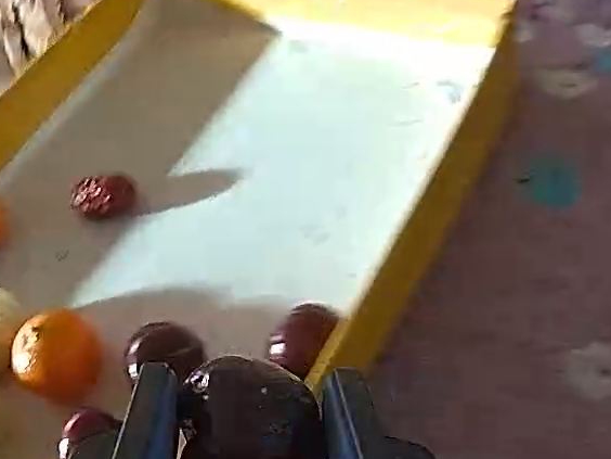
Input: For the orange at (56, 347) to be deleted by the crop, which half of the frame should be trimmed off, left or right?
A) right B) left
Output: B
Input: If a grasp were aimed at the exact centre of this view, on which side of the orange at (56, 347) would the gripper close, left or right?
A) right B) left
Output: A
